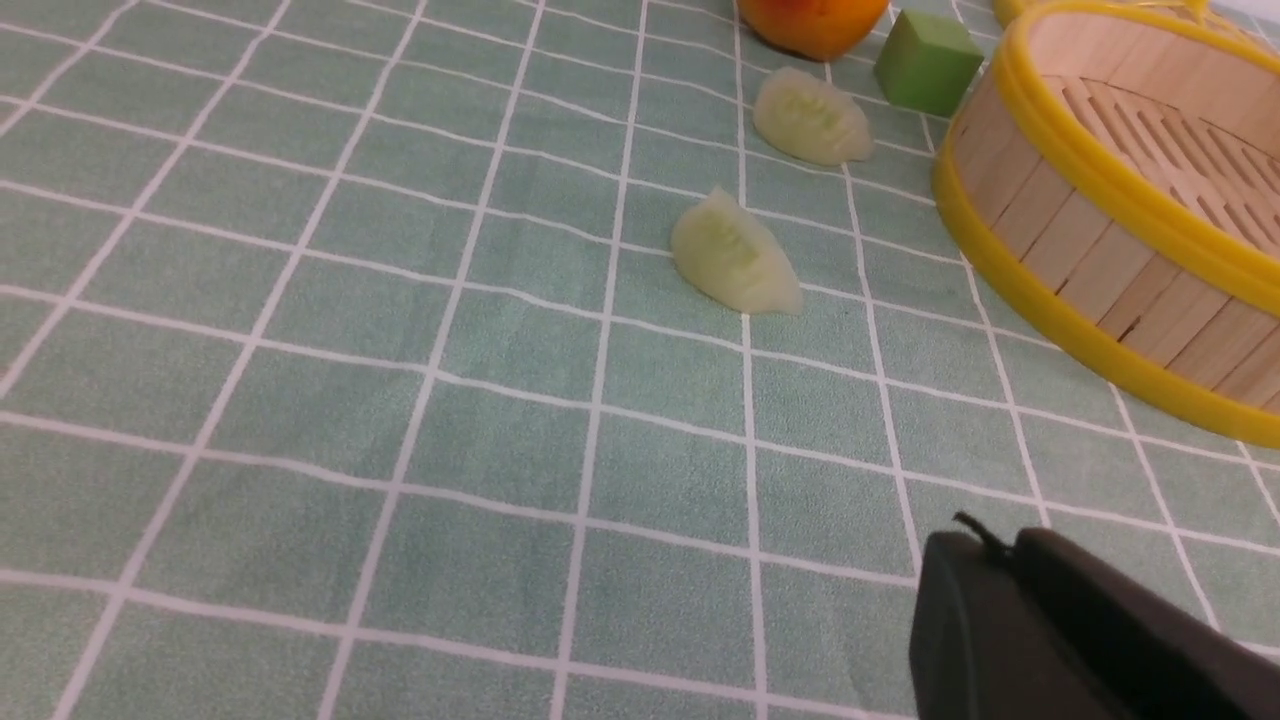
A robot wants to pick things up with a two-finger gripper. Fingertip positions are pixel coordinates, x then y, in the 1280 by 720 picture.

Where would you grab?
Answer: [[760, 71], [853, 167]]

